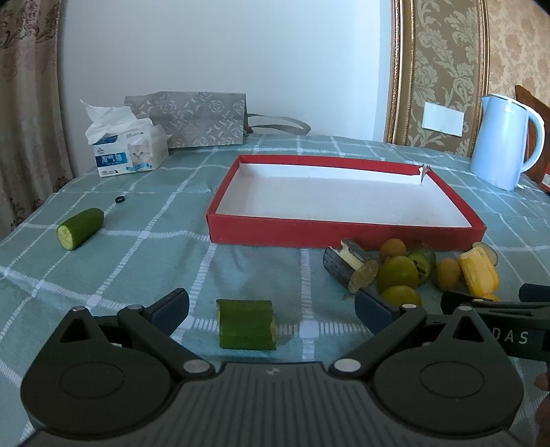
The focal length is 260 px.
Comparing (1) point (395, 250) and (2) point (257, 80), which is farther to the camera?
(2) point (257, 80)

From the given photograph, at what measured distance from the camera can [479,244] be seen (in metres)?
0.206

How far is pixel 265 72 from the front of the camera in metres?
0.720

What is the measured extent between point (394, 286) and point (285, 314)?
3.30 inches

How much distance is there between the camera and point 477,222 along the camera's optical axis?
0.812 feet

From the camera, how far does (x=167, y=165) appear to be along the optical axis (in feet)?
1.513

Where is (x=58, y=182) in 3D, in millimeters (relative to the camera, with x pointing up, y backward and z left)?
(205, -822, 939)

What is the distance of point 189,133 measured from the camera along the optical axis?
0.523m

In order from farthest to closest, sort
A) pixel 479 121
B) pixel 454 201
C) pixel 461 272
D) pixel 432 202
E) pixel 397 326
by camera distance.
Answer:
pixel 479 121 > pixel 432 202 > pixel 454 201 > pixel 461 272 > pixel 397 326

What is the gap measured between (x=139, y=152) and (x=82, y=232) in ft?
0.743

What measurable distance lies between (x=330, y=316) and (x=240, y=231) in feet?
0.377

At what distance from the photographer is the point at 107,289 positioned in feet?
0.641

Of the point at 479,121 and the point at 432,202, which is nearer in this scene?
the point at 432,202

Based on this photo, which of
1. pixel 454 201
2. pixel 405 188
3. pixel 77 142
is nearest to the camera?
pixel 454 201

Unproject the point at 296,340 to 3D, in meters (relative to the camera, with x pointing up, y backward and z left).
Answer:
(-0.076, -0.166, -0.016)

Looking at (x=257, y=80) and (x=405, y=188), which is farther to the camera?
(x=257, y=80)

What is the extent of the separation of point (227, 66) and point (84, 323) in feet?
2.809

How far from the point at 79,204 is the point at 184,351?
0.400 m

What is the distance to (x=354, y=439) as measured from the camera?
3.5cm

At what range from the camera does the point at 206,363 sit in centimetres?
6.1

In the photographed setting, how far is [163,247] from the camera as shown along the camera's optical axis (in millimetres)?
252

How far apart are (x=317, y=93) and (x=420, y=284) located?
74.2 centimetres

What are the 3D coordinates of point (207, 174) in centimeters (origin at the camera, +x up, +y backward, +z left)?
(9.1, -41.4, 10.9)
